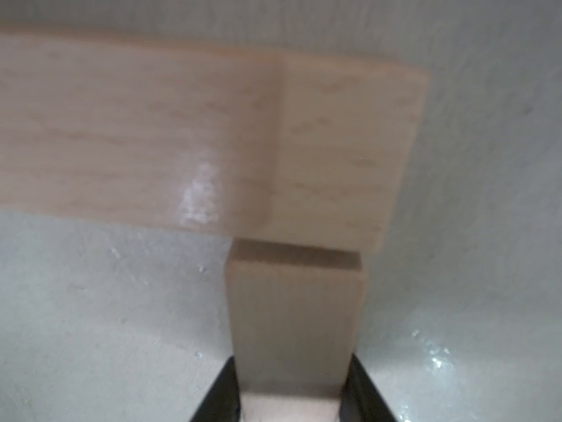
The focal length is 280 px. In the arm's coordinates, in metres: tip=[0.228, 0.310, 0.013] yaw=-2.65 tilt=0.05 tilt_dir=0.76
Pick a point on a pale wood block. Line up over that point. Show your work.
Pale wood block: pixel (292, 398)
Where the gripper would land: (293, 380)
Error right in the picture ≈ -0.001 m
Error up in the picture ≈ 0.007 m, ignoring height (the point only appears below the landing spot because of the viewpoint)
Picture right, in the arm's axes = (cos(yaw), sin(yaw)) = (cos(-2.65), sin(-2.65)) = (-0.882, -0.472)
Picture up, in the arm's axes = (-sin(yaw), cos(yaw)) = (0.472, -0.882)
Move = error right * picture right + error up * picture up = -0.001 * (-0.882, -0.472) + 0.007 * (0.472, -0.882) = (0.004, -0.006) m
New position = tip + move = (0.228, 0.310) + (0.004, -0.006) = (0.232, 0.304) m
Distance to move = sqrt(0.004^2 + (-0.006)^2) = 0.007 m
Lined up before moving (within 0.02 m)? 0.007 < 0.02, so yes
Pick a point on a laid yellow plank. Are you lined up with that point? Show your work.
Laid yellow plank: pixel (230, 141)
Where the gripper would land: (293, 380)
Error right in the picture ≈ -0.009 m
Error up in the picture ≈ 0.078 m
Picture right, in the arm's axes = (cos(yaw), sin(yaw)) = (cos(-2.65), sin(-2.65)) = (-0.882, -0.472)
Picture up, in the arm's axes = (-sin(yaw), cos(yaw)) = (0.472, -0.882)
Move = error right * picture right + error up * picture up = -0.009 * (-0.882, -0.472) + 0.078 * (0.472, -0.882) = (0.045, -0.065) m
New position = tip + move = (0.228, 0.310) + (0.045, -0.065) = (0.273, 0.245) m
Distance to move = sqrt(0.045^2 + (-0.065)^2) = 0.079 m
Lined up (within 0.02 m)? 0.079 >= 0.02, so no
